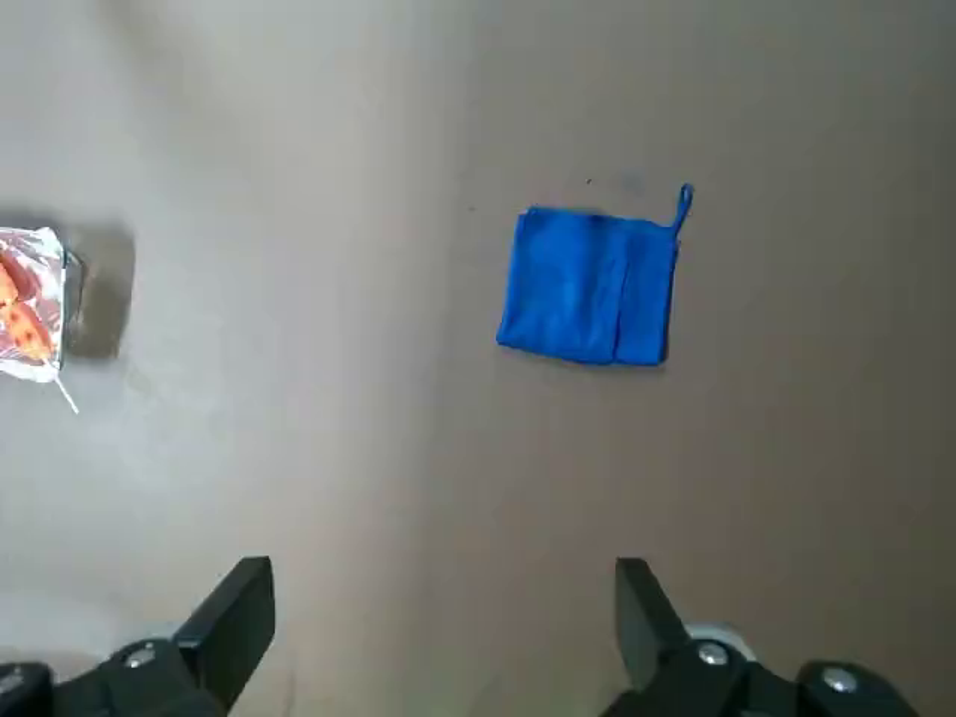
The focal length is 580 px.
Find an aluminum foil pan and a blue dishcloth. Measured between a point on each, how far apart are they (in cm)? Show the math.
Aluminum foil pan: at (35, 260), depth ≈ 57.2 cm
Blue dishcloth: at (592, 275), depth ≈ 59.7 cm
Difference in the image plane ≈ 55.9 cm
Depth difference = 59.7 - 57.2 = 2.5 cm
Straight-line distance = sqrt(difference in the image plane^2 + depth difference^2) = sqrt(55.9^2 + 2.5^2) = 56.0 cm
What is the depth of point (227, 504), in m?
0.639
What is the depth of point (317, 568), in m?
0.643
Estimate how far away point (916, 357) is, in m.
0.602
